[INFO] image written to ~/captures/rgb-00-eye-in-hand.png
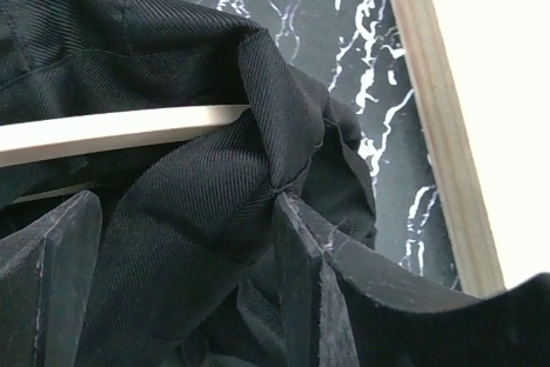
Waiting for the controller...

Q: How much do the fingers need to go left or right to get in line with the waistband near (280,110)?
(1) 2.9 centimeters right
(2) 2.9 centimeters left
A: 1
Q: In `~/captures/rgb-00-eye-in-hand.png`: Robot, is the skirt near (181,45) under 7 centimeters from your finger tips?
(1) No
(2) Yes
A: 2
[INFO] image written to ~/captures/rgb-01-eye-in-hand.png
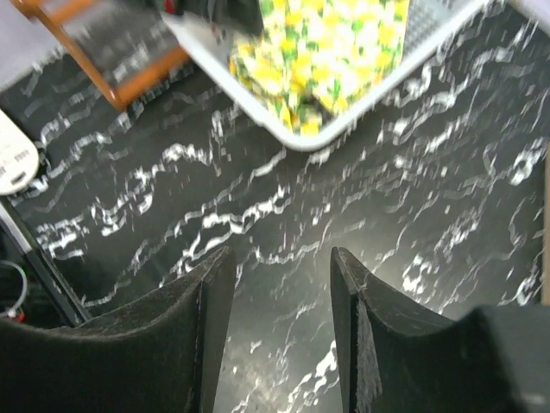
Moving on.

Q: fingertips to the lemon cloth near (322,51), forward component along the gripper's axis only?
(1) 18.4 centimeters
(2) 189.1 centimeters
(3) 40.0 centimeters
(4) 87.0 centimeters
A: 3
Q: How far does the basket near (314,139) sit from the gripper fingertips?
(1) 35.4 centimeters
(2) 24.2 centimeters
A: 2
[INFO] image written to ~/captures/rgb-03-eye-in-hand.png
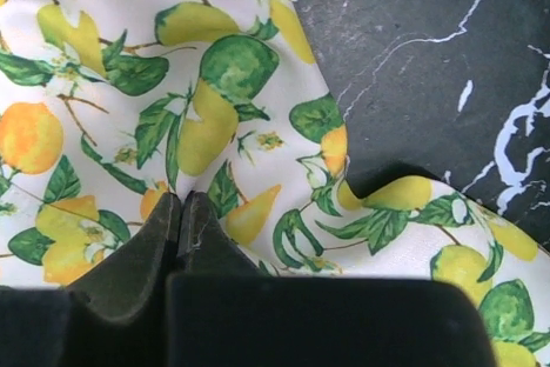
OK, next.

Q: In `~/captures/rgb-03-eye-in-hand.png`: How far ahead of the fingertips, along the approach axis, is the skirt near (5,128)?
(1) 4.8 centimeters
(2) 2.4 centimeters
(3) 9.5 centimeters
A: 2
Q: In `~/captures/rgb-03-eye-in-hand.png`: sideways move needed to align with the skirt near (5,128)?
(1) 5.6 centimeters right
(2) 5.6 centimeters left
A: 2
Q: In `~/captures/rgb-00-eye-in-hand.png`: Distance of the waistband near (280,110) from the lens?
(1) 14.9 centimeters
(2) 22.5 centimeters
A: 1
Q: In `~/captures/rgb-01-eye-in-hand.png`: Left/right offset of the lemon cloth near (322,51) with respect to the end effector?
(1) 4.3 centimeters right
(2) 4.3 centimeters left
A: 1
